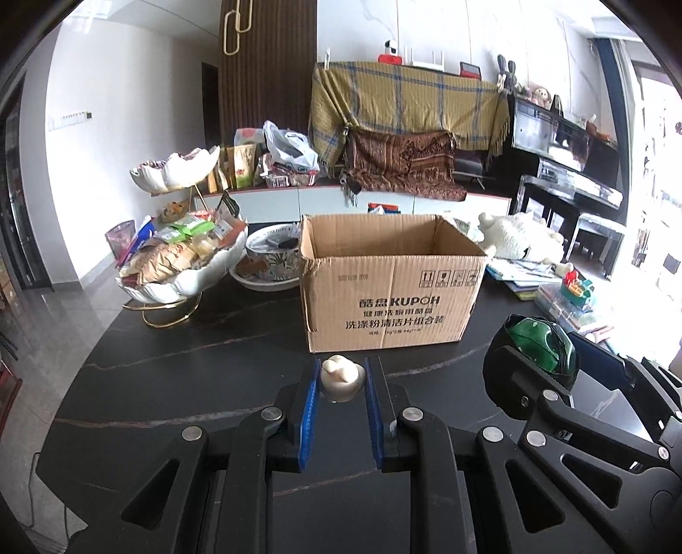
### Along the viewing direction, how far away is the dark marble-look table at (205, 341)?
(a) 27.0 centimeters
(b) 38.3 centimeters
b

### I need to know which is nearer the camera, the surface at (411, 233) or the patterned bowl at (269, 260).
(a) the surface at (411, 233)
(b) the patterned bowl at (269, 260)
a

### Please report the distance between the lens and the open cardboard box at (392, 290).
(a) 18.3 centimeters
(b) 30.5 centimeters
b

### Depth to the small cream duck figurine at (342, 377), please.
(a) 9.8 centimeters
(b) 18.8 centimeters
a

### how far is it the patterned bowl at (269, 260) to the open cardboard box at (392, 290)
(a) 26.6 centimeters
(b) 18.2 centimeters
a

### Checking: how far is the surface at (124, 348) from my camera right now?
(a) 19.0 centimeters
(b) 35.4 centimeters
b

